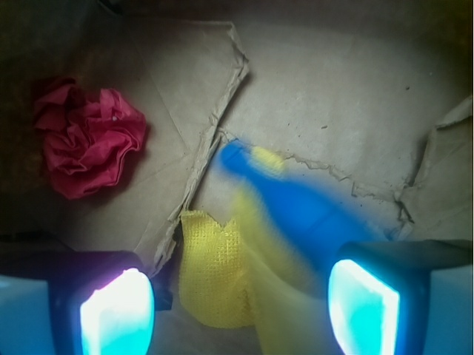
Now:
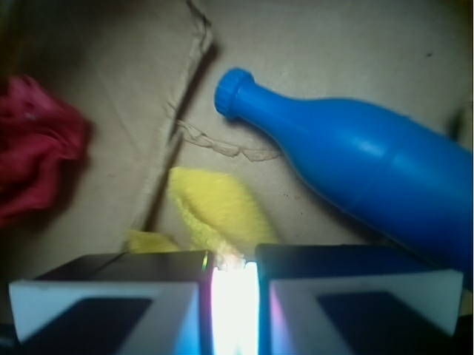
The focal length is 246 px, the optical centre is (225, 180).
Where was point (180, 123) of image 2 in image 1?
[220, 129]
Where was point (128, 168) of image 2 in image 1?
[178, 160]
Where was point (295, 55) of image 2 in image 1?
[307, 84]
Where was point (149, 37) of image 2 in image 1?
[198, 63]
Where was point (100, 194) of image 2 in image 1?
[156, 179]
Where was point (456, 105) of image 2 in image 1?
[426, 126]
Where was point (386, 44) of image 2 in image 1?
[375, 80]
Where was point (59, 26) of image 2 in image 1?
[123, 46]
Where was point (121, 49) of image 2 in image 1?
[176, 70]
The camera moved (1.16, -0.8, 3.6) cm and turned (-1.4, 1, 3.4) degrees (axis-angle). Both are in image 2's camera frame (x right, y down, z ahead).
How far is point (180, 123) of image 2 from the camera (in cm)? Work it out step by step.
Same point in image 1: (220, 129)
Lens distortion: small
Corrected for the turn = (220, 129) rotated by (1.4, -1, -3.4) degrees = (212, 123)
Shift in x = 212 - 180 = 32 px
Pixels from centre = 212 - 225 = -13 px
Depth = (focal length × move right - pixels from centre × move ahead) / shift = (246 × 1.16 - (-13) × 3.6) / 32 = (285.36 - (-46.8)) / 32 = 332.16 / 32 = 10.4 cm
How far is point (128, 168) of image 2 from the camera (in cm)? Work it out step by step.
Same point in image 1: (178, 160)
Lens distortion: small
Corrected for the turn = (178, 160) rotated by (1.4, -1, -3.4) degrees = (172, 157)
Shift in x = 172 - 128 = 44 px
Pixels from centre = 172 - 225 = -53 px
Depth = (focal length × move right - pixels from centre × move ahead) / shift = (246 × 1.16 - (-53) × 3.6) / 44 = (285.36 - (-190.8)) / 44 = 476.16 / 44 = 10.8 cm
